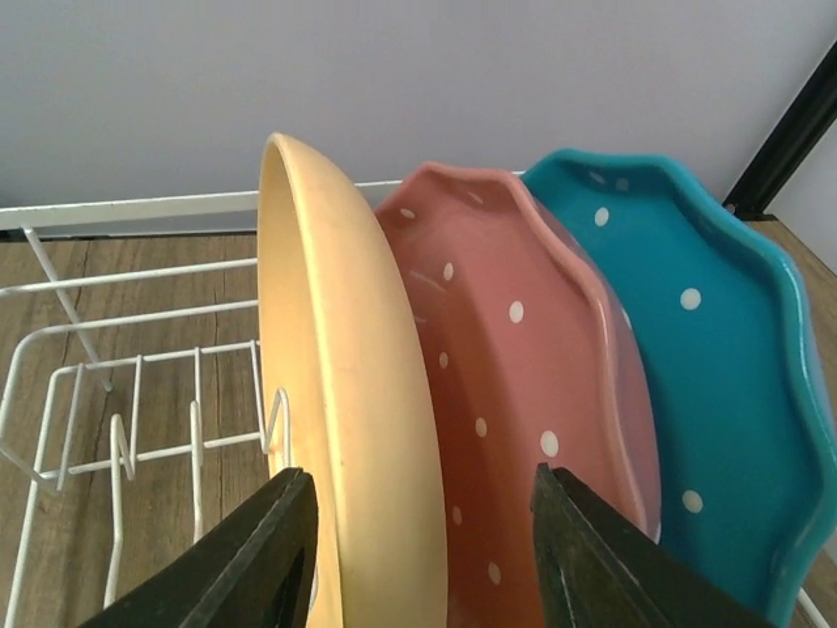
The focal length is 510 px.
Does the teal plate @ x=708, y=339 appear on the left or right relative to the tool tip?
right
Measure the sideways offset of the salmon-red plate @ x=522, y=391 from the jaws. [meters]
right 0.028 meters
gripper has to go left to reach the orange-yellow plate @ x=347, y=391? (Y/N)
Y
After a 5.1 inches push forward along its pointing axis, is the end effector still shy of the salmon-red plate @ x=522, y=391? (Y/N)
N
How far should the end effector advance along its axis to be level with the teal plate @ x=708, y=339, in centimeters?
~6.5 centimeters
